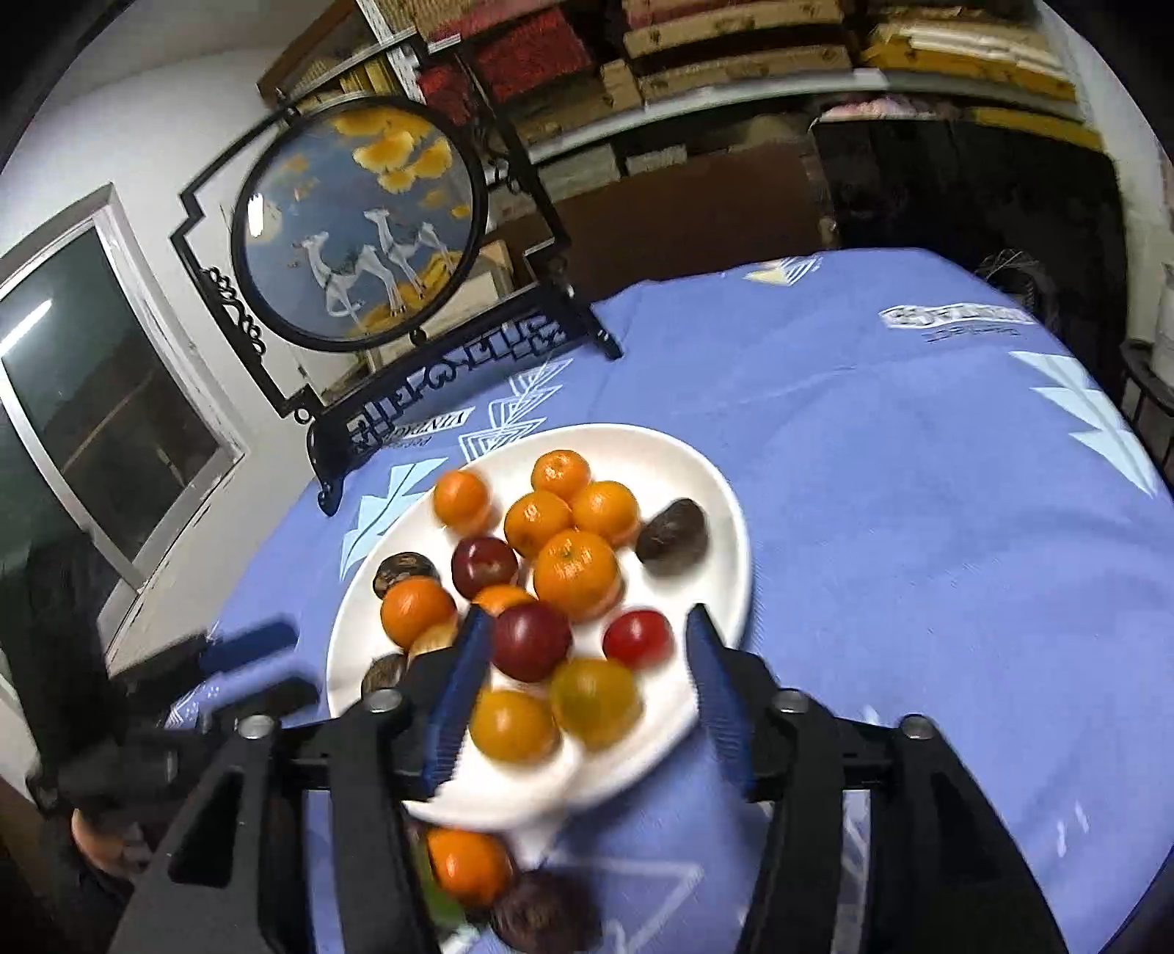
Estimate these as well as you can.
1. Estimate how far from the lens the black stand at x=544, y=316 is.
503 mm
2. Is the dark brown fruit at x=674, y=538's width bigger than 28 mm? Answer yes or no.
Yes
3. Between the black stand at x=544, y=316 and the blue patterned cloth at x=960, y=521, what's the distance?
469 mm
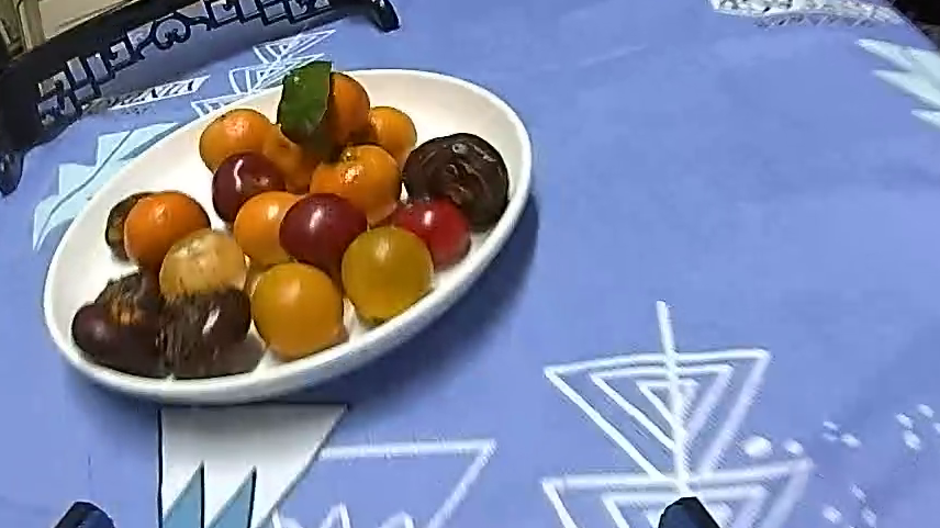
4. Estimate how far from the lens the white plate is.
374 mm
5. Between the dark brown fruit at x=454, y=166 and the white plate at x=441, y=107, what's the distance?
105 mm
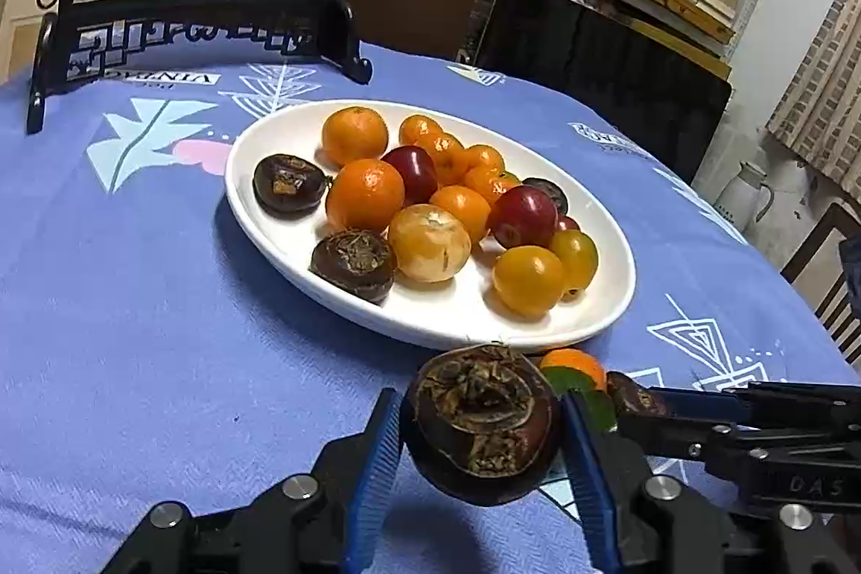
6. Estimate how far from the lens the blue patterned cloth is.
141 mm
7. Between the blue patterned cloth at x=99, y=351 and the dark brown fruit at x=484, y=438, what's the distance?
164 mm
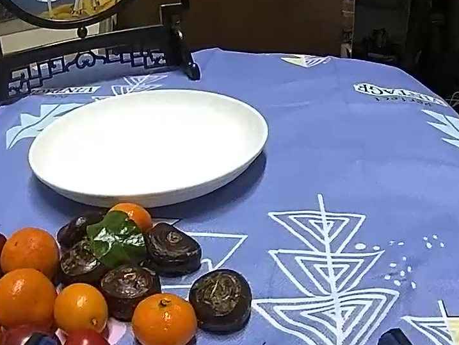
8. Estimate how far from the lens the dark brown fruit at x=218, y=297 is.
242 mm
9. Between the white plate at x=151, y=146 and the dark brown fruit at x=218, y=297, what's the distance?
256 mm
